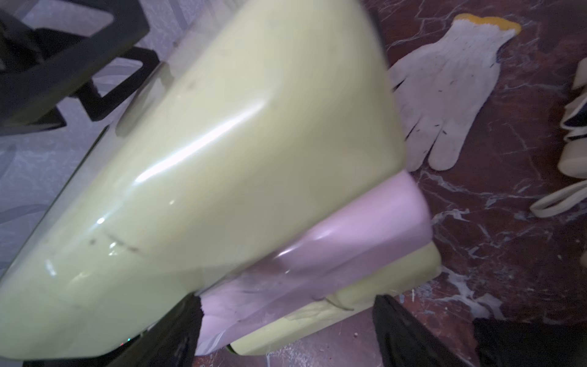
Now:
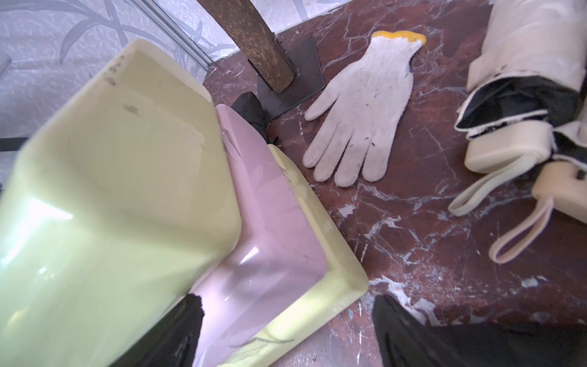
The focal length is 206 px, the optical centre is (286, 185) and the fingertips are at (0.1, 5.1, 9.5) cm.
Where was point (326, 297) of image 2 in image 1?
[398, 273]
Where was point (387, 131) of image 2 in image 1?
[462, 121]
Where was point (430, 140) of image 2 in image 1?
[513, 137]
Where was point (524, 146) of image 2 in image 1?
out of view
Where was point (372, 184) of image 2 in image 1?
[438, 174]
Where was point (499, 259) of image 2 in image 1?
out of view
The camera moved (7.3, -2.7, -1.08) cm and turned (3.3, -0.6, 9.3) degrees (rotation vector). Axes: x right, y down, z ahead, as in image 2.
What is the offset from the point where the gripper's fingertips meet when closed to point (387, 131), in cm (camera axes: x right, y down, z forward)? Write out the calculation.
In image 1: (462, 121)
Lens distortion: small
Corrected for the turn = (462, 121) rotated by (-3.3, 0.6, -9.3) degrees = (451, 106)
Shift in x = 451 - 387 = 64 px
Pixels from centre = 451 - 286 = 165 px
Depth = (focal length * move right - pixels from centre * move ahead) / shift = (206 * 7.3 - 165 * (-1.08)) / 64 = (1503.8 - (-178.2)) / 64 = 1682 / 64 = 26.3 cm
Right of the camera ≈ 12.8 cm
Down from the camera ≈ -6.4 cm
Offset = (right, down, depth) - fingertips = (12.8, -6.4, 26.3) - (0.1, 5.1, 9.5) = (12.7, -11.5, 16.8) cm
Between the fingers? no
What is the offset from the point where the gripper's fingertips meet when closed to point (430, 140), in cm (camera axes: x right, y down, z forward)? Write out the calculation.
In image 1: (513, 137)
Lens distortion: small
Corrected for the turn = (513, 137) rotated by (-3.3, 0.6, -9.3) degrees = (504, 113)
Shift in x = 504 - 430 = 74 px
Pixels from centre = 504 - 286 = 218 px
Depth = (focal length * move right - pixels from centre * move ahead) / shift = (206 * 7.3 - 218 * (-1.08)) / 74 = (1503.8 - (-235.44)) / 74 = 1739.24 / 74 = 23.5 cm
Right of the camera ≈ 16.4 cm
Down from the camera ≈ -4.7 cm
Offset = (right, down, depth) - fingertips = (16.4, -4.7, 23.5) - (0.1, 5.1, 9.5) = (16.3, -9.8, 14.0) cm
Between the fingers? no
